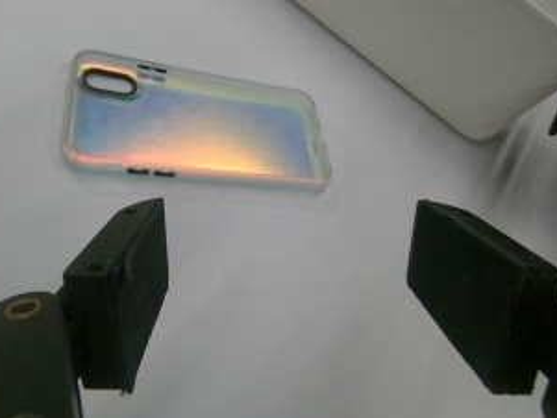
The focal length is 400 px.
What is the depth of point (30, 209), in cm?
18.0
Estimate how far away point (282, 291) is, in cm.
20.1
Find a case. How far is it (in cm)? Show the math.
Pixel: (195, 130)
Opposite edges: (67, 107), (321, 135)
Size in pixels = sqrt((321 - 67)**2 + (135 - 107)**2) = 256 px
True size ~ 15.2 cm
Distance from the camera = focal length * true size / size in pixels = 400 * 15.2 / 256 = 23.8 cm
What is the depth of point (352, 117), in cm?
28.2
